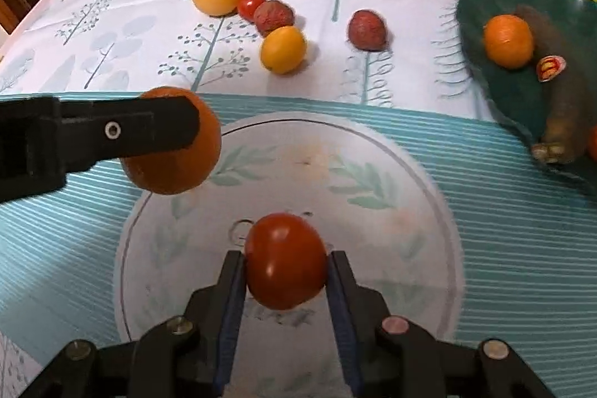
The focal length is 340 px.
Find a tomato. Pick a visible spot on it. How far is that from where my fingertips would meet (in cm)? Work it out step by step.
Where the fingertips would meet: at (288, 265), depth ≈ 12.9 cm
Tomato: at (285, 252), depth ≈ 11.3 cm
Forward = object depth − fingertip depth = 11.3 − 12.9 = -1.6 cm
Right of the fingertips ≈ -0.1 cm
Down from the fingertips ≈ -0.9 cm
Total distance = √(forward² + right² + down²) = √((-1.6)² + (-0.1)² + (-0.9)²) = 1.8 cm
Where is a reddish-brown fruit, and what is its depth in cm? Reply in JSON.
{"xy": [366, 30], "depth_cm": 22.2}
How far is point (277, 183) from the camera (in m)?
0.202
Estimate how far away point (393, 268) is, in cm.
16.8
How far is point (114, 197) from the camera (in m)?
0.217
